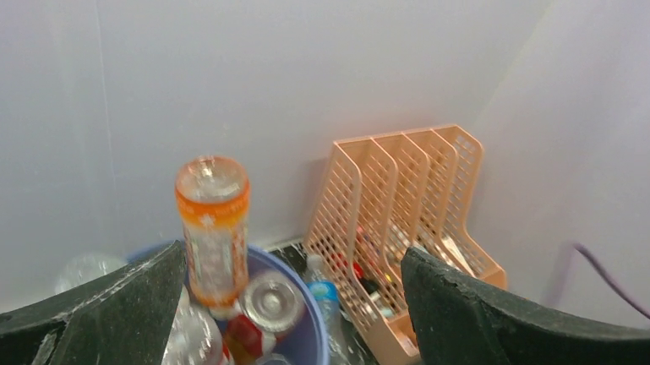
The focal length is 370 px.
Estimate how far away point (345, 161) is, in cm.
62.4
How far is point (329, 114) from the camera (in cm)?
65.6
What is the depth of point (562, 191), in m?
0.73
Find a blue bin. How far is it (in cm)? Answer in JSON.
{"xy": [303, 345], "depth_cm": 39.8}
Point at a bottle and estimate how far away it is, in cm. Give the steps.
Position in the image: (211, 179)
Opposite edges: (183, 232), (247, 232)
Size in the image = 247 - 183 = 64 px
Real size ~ 5.8 cm
Distance from the camera = focal length * real size / size in the image = 370 * 5.8 / 64 = 33.5 cm
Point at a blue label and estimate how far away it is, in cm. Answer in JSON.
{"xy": [324, 291], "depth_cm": 66.2}
